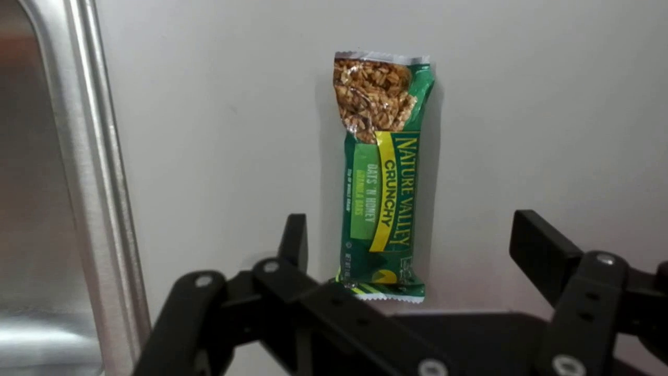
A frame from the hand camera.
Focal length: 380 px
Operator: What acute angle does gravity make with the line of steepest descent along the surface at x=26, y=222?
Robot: 88 degrees
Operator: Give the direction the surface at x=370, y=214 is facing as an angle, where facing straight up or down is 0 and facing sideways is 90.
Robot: 8 degrees
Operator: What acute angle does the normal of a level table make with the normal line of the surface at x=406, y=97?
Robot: 30 degrees
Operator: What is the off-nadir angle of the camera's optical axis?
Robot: 13 degrees
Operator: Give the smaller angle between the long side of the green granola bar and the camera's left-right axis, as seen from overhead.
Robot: 90 degrees
